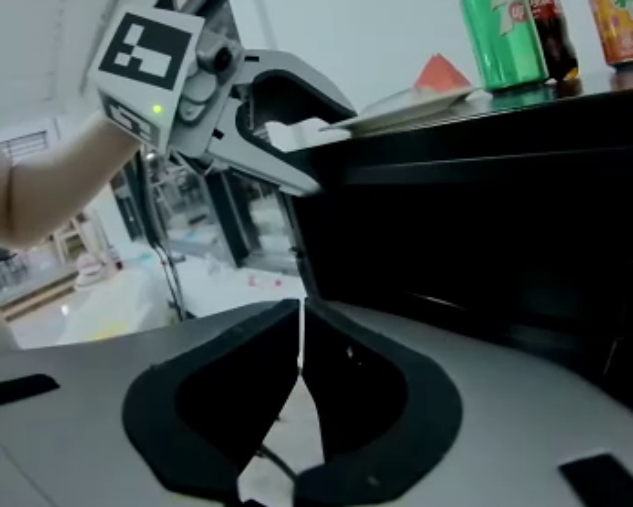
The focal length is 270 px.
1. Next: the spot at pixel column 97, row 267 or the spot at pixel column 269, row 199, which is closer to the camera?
the spot at pixel column 269, row 199
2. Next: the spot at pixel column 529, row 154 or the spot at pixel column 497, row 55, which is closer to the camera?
the spot at pixel column 529, row 154
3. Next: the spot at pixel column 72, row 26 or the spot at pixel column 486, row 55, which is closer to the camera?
the spot at pixel column 486, row 55
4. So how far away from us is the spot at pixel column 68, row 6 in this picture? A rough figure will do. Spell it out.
one hundred twenty centimetres
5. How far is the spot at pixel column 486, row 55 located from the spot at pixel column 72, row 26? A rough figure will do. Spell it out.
three hundred thirty-five centimetres
